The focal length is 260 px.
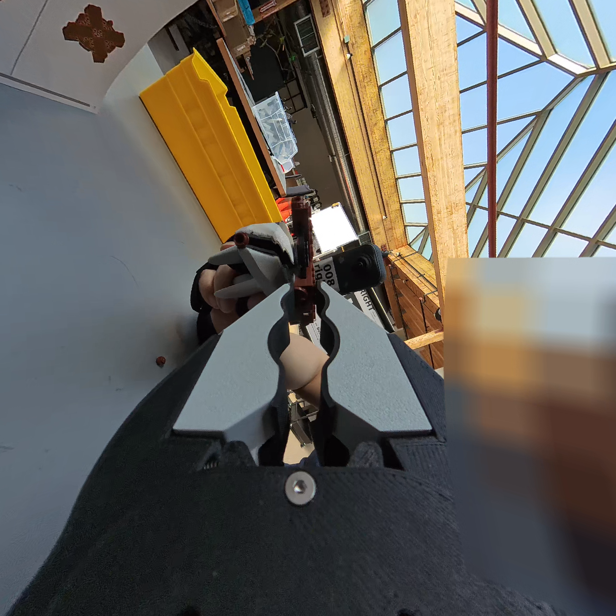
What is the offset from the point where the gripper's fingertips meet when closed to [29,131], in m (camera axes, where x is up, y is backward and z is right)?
(0.114, -0.034, -0.201)

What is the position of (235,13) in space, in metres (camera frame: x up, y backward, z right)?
(3.908, -3.427, -0.959)

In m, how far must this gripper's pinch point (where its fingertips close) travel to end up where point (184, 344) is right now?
0.180

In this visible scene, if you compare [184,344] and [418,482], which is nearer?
[418,482]

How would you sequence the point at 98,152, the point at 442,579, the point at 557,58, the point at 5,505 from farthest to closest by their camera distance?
1. the point at 557,58
2. the point at 98,152
3. the point at 5,505
4. the point at 442,579

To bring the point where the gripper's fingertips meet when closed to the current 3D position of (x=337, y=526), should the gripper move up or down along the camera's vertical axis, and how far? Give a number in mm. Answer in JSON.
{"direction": "down", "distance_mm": 53}

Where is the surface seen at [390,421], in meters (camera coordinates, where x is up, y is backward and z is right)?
(-0.029, -0.066, 0.021)

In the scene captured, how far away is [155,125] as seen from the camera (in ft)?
1.270

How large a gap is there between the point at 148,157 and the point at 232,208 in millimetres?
136

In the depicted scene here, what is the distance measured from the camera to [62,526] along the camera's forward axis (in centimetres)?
12.7

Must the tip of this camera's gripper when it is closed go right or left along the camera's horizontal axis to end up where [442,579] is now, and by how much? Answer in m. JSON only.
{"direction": "right", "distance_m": 0.021}

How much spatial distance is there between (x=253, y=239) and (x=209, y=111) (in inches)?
14.14

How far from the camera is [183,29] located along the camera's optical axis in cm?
396.4

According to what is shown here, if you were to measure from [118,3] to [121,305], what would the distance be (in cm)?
23.1

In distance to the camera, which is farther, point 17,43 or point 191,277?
point 191,277

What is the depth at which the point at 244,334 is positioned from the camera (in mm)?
95

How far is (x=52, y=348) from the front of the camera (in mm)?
151

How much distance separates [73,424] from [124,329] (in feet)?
0.250

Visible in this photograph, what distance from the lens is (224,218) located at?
1.494ft

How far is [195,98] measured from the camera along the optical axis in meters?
0.369

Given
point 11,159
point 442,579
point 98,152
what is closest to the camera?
point 442,579

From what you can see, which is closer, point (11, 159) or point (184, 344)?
point (11, 159)

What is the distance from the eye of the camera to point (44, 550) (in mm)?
118

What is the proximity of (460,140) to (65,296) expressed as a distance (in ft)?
16.728

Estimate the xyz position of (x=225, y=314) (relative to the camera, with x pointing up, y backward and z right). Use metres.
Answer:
(-0.007, -0.248, -0.079)

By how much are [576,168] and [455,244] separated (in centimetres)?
245.8

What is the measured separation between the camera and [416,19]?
10.299 feet
